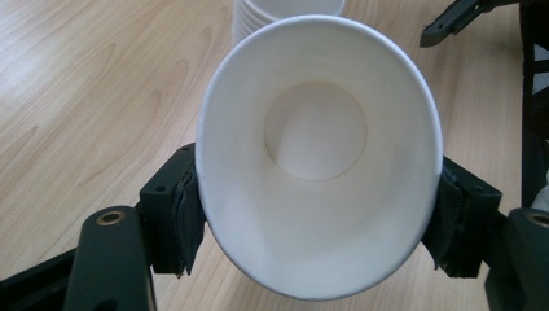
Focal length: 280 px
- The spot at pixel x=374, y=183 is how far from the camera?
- roughly 9.9 centimetres
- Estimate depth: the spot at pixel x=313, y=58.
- roughly 9.4 centimetres
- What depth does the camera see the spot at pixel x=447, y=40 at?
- roughly 34.8 centimetres
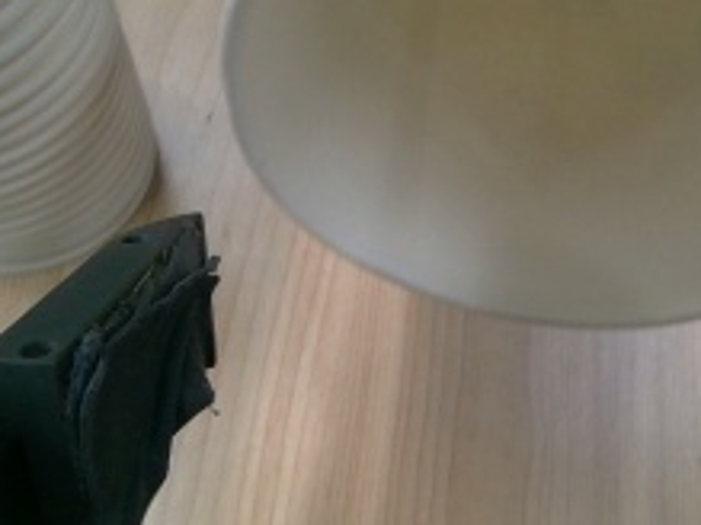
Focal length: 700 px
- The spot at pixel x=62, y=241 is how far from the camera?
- roughly 18.5 centimetres
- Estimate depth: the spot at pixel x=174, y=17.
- roughly 22.9 centimetres
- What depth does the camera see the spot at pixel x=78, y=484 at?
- roughly 7.1 centimetres
